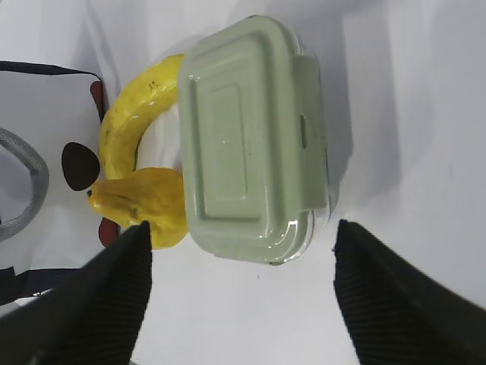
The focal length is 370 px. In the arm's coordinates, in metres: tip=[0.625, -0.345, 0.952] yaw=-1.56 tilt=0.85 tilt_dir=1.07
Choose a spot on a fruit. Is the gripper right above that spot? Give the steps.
Fruit: at (150, 94)
Going straight down, the gripper lands at: (399, 203)
Error right in the image ≈ -0.213 m
Error up in the image ≈ 0.081 m
Image right, in the arm's axes = (cos(yaw), sin(yaw)) = (cos(-1.56), sin(-1.56)) = (0.011, -1.000)
Image up, in the arm's axes = (-sin(yaw), cos(yaw)) = (1.000, 0.011)
Move = error right * image right + error up * image up = -0.213 * (0.011, -1.000) + 0.081 * (1.000, 0.011) = (0.079, 0.214) m
Target = tip + move = (0.625, -0.345) + (0.079, 0.214) = (0.704, -0.131) m
Length of the move = sqrt(0.079^2 + 0.214^2) = 0.228 m
Lined up (within 0.02 m)? 0.228 >= 0.02, so no
